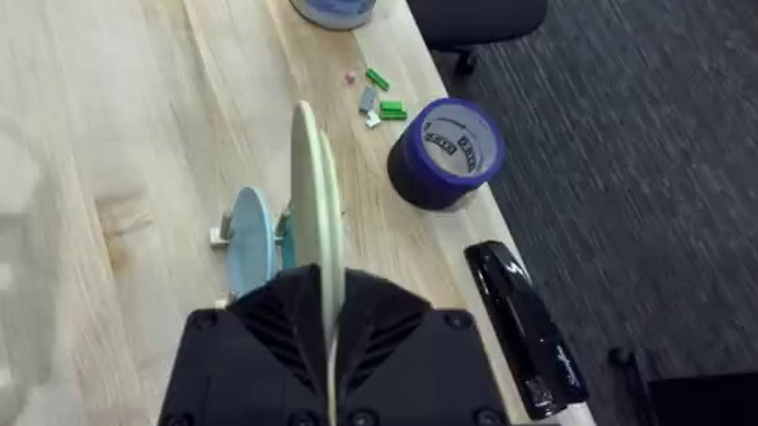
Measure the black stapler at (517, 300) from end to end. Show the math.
Actual span ≈ 17.0 cm
Edges: (493, 241), (561, 409)
Apparent span = √((561 − 493)² + (409 − 241)²) = 181 px
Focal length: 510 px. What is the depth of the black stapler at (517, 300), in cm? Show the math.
Distance from the camera = focal length × actual span / apparent span = 510 × 17.0 / 181 = 47.9 cm
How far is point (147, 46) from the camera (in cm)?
53.3
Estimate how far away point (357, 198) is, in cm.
53.5
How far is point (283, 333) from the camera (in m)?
0.148
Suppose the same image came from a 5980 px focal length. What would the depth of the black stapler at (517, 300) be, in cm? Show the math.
Distance from the camera = focal length × actual span / apparent span = 5980 × 17.0 / 181 = 561.7 cm
